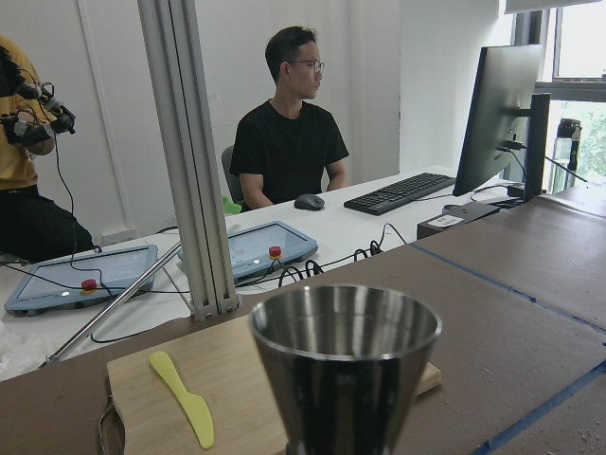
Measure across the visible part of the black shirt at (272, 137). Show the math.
Physical size: about 40.2 cm
Edges: (243, 117), (322, 172)
Size in pixels = sqrt((322 - 243)^2 + (172 - 117)^2) = 96 px
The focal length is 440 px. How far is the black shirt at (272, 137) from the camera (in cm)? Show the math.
Distance from the camera = focal length * physical size / size in pixels = 440 * 40.2 / 96 = 184.2 cm
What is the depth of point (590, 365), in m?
0.509
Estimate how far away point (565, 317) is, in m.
0.602
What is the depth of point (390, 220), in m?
1.268
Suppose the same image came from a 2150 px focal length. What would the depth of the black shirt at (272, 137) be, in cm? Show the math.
Distance from the camera = focal length * physical size / size in pixels = 2150 * 40.2 / 96 = 900.3 cm
